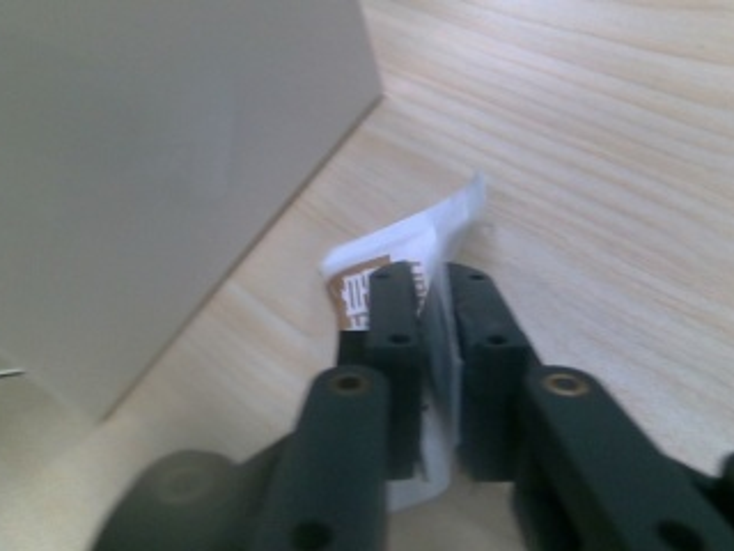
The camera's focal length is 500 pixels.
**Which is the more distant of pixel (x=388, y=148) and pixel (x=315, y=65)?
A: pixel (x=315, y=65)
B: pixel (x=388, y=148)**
B

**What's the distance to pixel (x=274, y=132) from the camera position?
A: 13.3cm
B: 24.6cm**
A

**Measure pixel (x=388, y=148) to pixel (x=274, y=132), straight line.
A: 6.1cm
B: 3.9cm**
B

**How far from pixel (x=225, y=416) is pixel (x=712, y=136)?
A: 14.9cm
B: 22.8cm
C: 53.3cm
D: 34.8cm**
A

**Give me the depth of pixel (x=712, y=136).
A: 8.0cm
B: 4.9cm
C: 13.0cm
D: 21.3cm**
C

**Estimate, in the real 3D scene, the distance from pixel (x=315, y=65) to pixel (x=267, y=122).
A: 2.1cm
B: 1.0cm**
A

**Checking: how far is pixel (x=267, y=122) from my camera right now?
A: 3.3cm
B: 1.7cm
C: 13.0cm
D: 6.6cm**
C

